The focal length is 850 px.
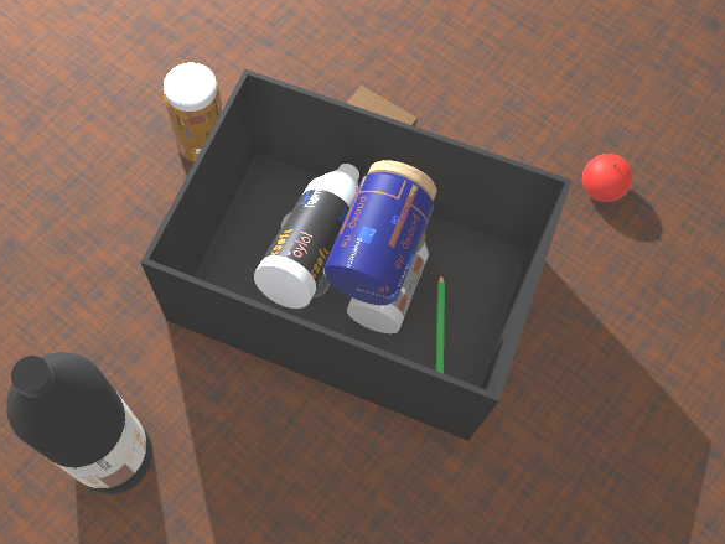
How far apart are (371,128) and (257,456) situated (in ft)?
1.281

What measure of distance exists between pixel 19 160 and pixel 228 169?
298 mm

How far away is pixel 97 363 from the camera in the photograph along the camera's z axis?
0.982 metres

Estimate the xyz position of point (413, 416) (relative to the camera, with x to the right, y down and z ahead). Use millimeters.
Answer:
(57, 164, 971)

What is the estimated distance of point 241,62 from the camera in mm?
1165

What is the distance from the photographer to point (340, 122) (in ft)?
3.183

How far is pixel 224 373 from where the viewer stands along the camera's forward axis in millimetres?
987

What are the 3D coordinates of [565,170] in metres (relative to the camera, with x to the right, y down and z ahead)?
(0.262, -0.132, 1.122)

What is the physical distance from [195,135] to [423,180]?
31.0 centimetres

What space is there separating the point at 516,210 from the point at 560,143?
7.44 inches

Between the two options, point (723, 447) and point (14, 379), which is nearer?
point (14, 379)

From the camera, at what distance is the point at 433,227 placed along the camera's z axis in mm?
1075

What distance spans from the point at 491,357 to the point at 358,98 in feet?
1.249

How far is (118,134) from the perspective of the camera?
1.109 m

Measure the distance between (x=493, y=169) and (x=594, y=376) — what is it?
0.899 ft

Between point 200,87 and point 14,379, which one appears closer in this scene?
point 14,379

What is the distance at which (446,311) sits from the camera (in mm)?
1030

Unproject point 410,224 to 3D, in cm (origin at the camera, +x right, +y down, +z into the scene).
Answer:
(4.9, -4.8, 87.9)

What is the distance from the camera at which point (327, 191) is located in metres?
0.934

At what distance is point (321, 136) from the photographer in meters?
1.013
